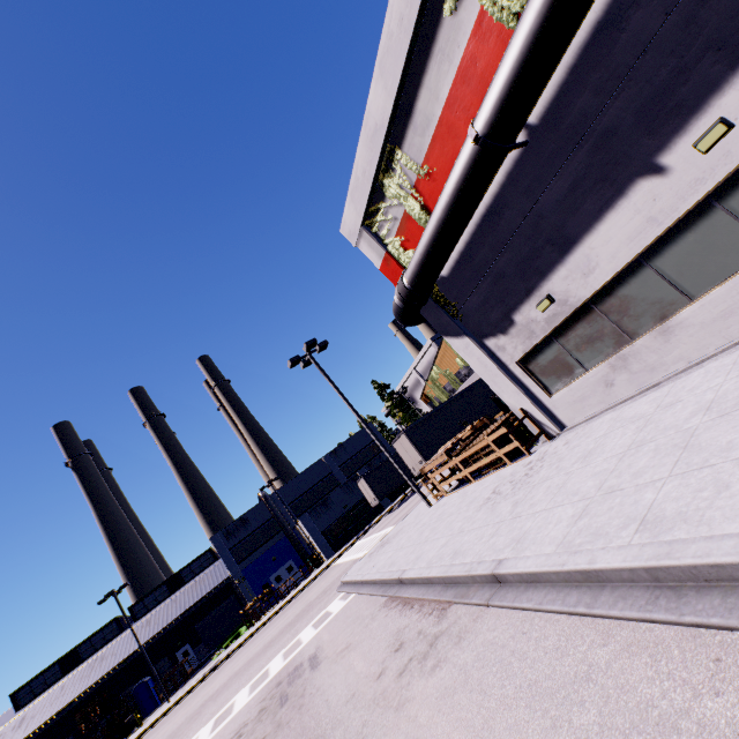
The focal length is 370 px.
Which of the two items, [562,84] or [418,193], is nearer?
[562,84]

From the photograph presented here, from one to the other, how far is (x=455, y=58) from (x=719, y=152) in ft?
19.7

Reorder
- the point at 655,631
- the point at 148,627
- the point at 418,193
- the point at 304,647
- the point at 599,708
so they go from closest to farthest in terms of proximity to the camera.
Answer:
1. the point at 599,708
2. the point at 655,631
3. the point at 418,193
4. the point at 304,647
5. the point at 148,627

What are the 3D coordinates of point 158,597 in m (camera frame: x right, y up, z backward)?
(-26.75, -28.95, -46.91)

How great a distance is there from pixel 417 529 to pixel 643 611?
12.0 meters

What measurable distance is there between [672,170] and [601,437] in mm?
5328

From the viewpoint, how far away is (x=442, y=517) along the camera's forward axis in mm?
12977

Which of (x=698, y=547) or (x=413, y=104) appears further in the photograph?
(x=413, y=104)

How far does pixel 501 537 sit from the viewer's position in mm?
7121

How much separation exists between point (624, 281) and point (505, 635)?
7.78 metres

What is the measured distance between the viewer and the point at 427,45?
9203 millimetres

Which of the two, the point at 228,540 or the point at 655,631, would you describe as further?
the point at 228,540

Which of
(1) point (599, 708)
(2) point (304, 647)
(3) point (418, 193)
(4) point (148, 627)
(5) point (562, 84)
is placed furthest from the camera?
(4) point (148, 627)

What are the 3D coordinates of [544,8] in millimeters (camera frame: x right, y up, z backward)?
(2940, 6065, -6211)

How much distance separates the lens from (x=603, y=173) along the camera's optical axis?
773cm

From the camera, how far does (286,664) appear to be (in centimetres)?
1242

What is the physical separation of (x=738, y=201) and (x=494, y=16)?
20.0 ft

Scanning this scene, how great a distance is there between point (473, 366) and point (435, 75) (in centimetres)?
845

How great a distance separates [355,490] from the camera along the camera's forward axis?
135ft

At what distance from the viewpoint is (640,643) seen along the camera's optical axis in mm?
3258

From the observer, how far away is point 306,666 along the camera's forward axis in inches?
411

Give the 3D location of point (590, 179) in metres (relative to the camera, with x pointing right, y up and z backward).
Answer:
(4.76, 4.09, -7.95)

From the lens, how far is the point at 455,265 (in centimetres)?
1178
